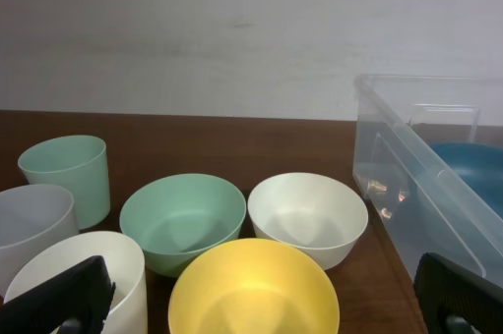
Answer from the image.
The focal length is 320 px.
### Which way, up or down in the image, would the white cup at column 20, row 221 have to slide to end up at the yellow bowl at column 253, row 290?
Down

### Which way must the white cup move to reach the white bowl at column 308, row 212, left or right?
Right

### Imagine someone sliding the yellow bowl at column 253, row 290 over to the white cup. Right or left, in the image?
Left

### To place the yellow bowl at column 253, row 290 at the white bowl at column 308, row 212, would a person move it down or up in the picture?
Up

